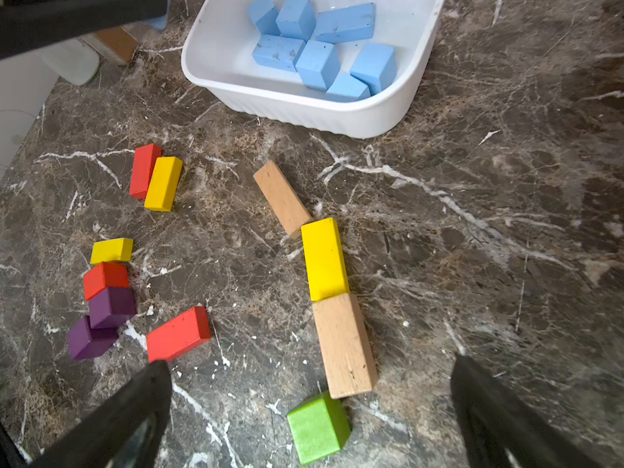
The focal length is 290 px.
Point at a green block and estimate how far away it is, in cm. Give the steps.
Pixel: (318, 424)
Edge pixels: (293, 437), (345, 416)
Size in pixels = sqrt((345 - 293)^2 + (437 - 416)^2) = 56 px
True size: about 3.8 cm
Depth = focal length * true size / size in pixels = 290 * 3.8 / 56 = 19.7 cm
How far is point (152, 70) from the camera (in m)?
0.425
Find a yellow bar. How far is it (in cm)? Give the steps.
Pixel: (159, 200)
Edge pixels: (156, 211), (170, 156)
Size in pixels = sqrt((170 - 156)^2 + (211 - 156)^2) = 57 px
True size: about 6.2 cm
Depth = focal length * true size / size in pixels = 290 * 6.2 / 57 = 31.5 cm
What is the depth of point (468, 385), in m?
0.085
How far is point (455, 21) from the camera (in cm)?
27.2
